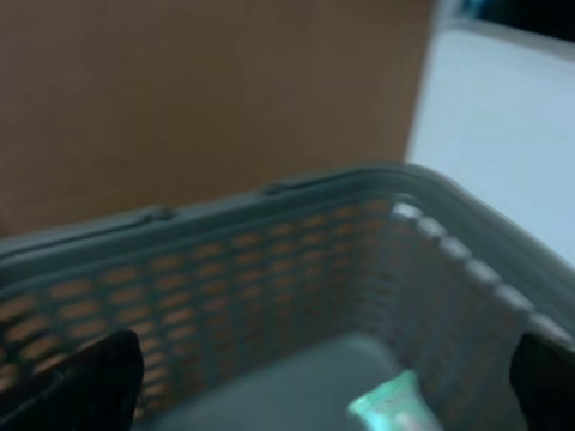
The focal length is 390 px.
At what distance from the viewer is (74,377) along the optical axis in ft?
0.257

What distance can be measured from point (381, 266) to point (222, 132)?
256 mm

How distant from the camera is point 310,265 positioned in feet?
1.391

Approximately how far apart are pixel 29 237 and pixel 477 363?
394 millimetres

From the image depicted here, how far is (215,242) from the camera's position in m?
0.350

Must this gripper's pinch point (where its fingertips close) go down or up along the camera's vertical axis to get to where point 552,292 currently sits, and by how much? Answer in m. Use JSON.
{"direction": "down", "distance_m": 0.025}

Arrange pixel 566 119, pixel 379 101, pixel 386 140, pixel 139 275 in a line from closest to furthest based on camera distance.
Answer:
pixel 139 275 → pixel 566 119 → pixel 379 101 → pixel 386 140

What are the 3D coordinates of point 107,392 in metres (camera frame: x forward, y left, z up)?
(0.089, 0.039, -0.039)

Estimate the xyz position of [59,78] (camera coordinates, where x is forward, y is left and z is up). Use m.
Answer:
(0.394, 0.218, 0.132)

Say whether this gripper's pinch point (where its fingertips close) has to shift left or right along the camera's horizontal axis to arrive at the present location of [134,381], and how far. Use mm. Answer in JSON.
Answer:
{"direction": "left", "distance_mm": 46}

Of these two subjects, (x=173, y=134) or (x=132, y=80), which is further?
(x=173, y=134)

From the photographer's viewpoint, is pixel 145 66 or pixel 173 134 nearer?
pixel 145 66

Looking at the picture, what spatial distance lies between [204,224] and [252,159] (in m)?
0.219

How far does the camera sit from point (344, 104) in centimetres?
56.8

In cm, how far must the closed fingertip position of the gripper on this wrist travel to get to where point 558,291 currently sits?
26.5

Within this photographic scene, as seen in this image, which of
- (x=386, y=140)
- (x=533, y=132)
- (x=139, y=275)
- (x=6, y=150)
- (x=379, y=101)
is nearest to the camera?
(x=139, y=275)

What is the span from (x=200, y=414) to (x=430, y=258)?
30.8 cm

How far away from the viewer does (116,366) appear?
91mm

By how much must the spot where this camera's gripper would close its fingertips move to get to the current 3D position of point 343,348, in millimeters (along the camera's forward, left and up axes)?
(409, -65, -141)

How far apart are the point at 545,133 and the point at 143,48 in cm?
49.2

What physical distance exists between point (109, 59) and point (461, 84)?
46.8cm

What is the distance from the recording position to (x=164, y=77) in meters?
0.433

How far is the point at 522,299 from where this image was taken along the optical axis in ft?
0.975

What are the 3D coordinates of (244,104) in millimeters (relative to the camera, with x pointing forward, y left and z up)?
(493, 52, 138)

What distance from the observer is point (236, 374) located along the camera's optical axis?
0.464 metres

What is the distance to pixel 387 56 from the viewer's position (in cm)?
56.1
